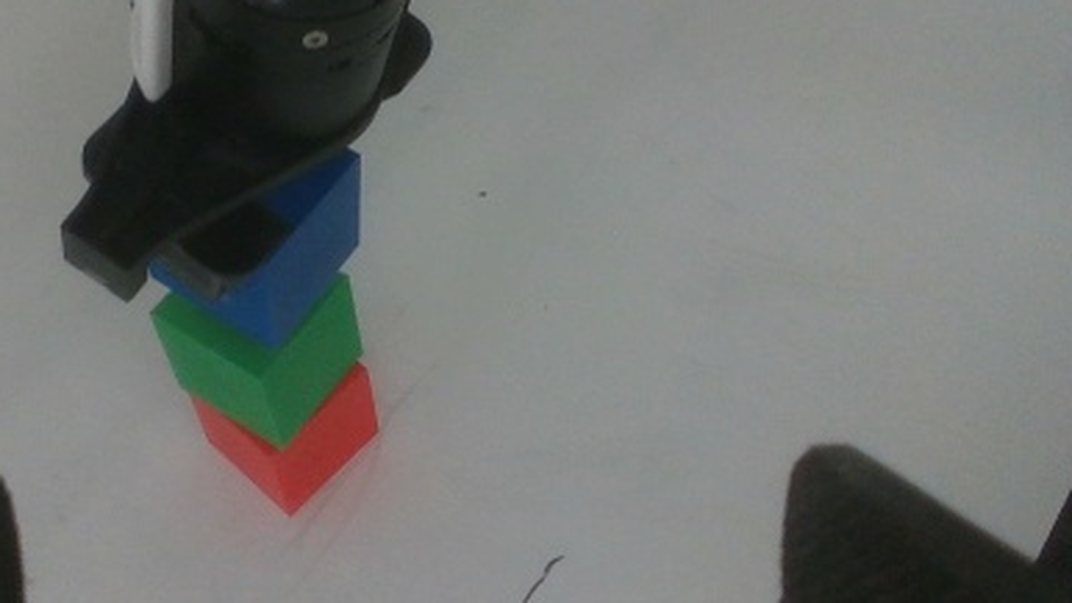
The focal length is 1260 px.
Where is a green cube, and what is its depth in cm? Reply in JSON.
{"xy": [268, 384], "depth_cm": 41.2}
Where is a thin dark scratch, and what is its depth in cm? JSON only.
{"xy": [556, 557], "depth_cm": 47.7}
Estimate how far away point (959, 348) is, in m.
0.508
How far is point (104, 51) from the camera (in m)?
0.696
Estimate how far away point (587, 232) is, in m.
0.575
